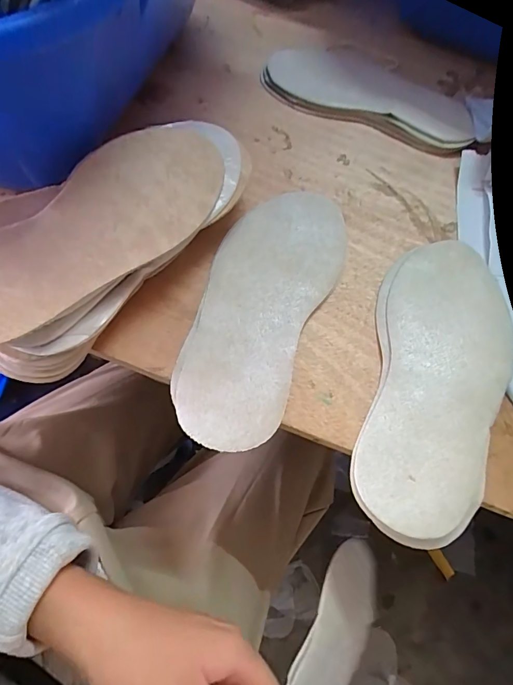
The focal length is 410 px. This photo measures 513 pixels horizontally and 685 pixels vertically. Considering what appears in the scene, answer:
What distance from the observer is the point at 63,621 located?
8.62 inches

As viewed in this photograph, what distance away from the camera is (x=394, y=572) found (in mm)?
859

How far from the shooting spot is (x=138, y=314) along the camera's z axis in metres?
0.327

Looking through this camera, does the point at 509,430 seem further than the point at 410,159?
No

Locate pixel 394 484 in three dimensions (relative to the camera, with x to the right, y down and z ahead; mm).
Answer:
(91, 93, 270)

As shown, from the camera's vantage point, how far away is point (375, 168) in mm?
416

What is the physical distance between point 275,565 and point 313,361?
0.227 meters

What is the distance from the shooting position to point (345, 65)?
47.8cm

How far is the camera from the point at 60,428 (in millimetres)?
428

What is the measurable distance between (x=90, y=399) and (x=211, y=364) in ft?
0.723

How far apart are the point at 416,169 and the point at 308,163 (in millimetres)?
109

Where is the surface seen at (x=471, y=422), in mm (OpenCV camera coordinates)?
(149, 56, 285)

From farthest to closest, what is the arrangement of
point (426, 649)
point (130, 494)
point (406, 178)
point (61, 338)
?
point (426, 649) > point (130, 494) > point (406, 178) > point (61, 338)

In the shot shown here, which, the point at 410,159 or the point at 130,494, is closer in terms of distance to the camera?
the point at 410,159

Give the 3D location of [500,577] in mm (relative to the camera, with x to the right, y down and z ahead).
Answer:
(520, 501, 878)

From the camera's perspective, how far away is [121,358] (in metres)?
0.309

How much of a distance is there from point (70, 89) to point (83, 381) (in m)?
0.319

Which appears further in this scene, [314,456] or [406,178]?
[314,456]

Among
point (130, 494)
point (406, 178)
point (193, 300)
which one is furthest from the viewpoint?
point (130, 494)

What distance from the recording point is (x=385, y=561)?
0.864 m

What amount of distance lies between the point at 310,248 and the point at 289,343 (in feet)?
0.326

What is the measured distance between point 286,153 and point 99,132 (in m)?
0.179

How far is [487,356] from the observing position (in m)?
0.306
